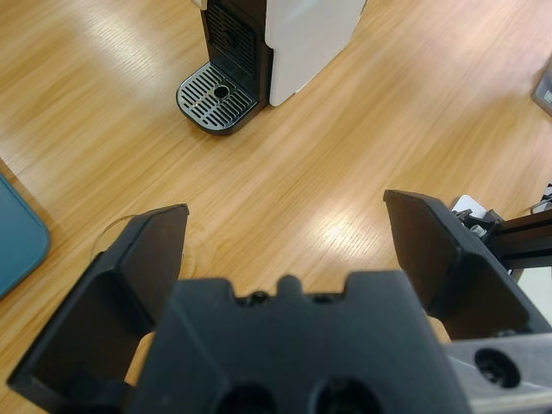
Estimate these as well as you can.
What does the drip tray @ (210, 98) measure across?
Maybe 8.7 cm.
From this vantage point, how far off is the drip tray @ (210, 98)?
31.4 cm or so.
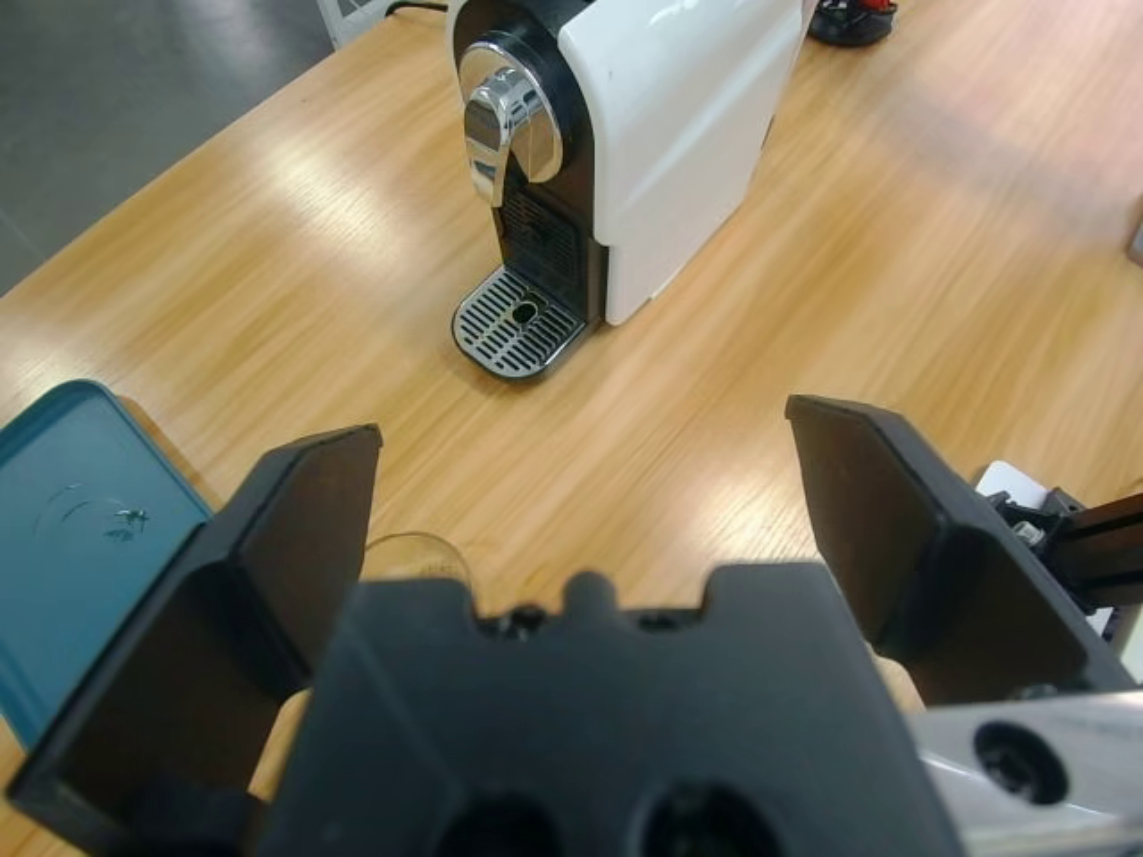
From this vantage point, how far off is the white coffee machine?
24.2 cm or so.
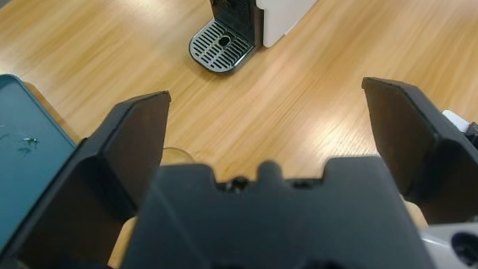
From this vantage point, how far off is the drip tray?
38.0 cm or so.
